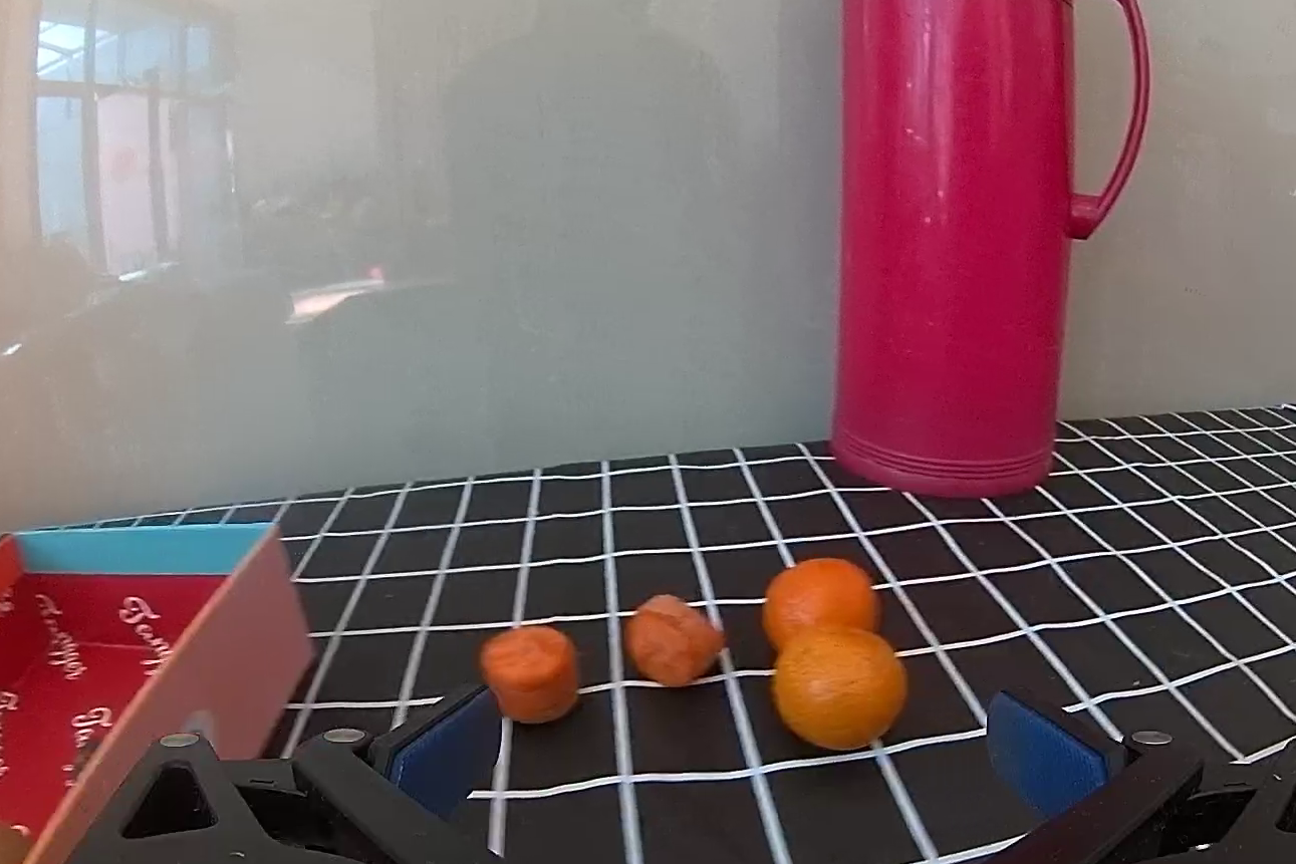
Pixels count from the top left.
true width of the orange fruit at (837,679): 0.039 metres.
